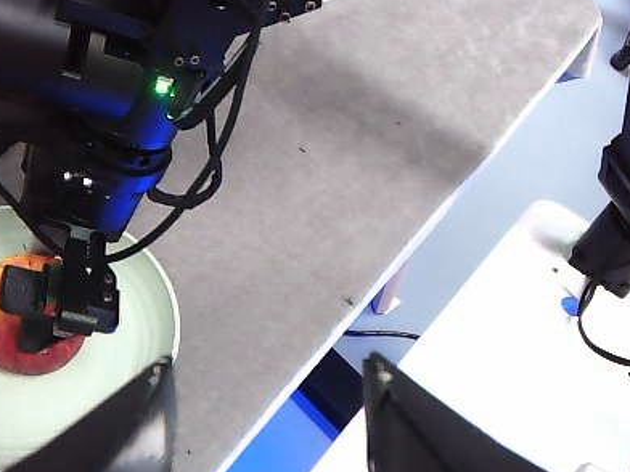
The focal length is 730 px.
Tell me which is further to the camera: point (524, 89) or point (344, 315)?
point (524, 89)

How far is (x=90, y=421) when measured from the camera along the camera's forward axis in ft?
0.332

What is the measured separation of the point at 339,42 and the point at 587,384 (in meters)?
0.414

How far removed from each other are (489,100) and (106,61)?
54.5 centimetres

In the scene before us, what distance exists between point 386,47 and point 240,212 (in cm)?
29.1

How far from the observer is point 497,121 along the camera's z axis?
75.6cm

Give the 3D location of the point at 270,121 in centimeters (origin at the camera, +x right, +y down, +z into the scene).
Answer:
(-4.1, -10.7, 67.5)

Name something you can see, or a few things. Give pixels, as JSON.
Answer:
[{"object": "apple", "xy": [12, 321]}]

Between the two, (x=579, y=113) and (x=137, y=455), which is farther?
(x=579, y=113)

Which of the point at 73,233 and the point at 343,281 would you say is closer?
the point at 73,233

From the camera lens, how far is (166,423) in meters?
0.117

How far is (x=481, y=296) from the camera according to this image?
61.0 cm

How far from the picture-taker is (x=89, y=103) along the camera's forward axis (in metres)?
0.314

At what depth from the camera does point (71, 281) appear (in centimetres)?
39.4

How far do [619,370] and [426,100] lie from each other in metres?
0.314

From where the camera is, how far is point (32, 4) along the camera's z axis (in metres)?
0.285

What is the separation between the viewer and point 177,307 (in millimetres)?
536

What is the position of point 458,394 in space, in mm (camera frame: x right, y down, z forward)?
(106, 118, 552)
